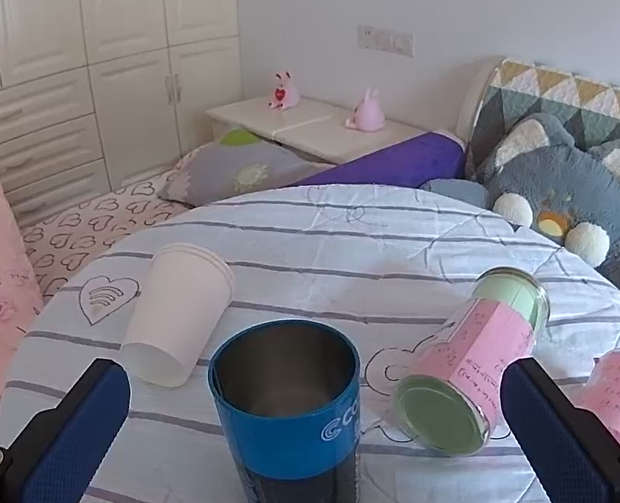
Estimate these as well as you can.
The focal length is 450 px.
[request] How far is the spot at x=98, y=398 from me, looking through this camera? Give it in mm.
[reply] About 92 mm.
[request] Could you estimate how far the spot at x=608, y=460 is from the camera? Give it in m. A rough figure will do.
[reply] Looks like 0.06 m.
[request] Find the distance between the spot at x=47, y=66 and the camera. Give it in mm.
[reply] Somewhere near 1546 mm.
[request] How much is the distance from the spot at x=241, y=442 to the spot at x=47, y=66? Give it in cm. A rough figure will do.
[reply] They're about 194 cm apart.
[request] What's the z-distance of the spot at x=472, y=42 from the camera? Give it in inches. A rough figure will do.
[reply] It's 48 in away.
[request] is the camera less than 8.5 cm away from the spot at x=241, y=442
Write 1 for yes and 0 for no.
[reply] 0
